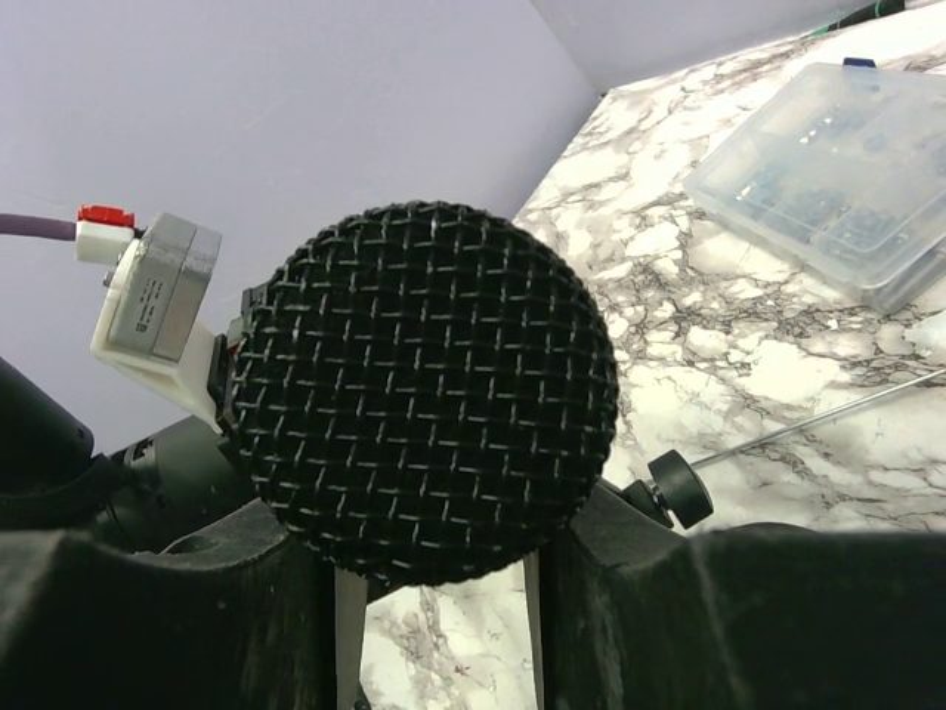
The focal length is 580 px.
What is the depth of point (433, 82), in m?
0.72
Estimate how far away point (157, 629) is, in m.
0.05
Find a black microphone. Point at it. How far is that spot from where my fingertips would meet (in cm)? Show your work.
Where the fingertips would meet: at (454, 435), depth ≈ 14.9 cm
Black microphone: at (424, 373), depth ≈ 7.6 cm
Ahead = object depth − fingertip depth = 7.6 − 14.9 = -7.3 cm
Right of the fingertips ≈ -0.1 cm
Down from the fingertips ≈ -1.8 cm
Straight-line distance = √(ahead² + right² + down²) = √((-7.3)² + (-0.1)² + (-1.8)²) = 7.5 cm
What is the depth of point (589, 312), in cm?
7.9
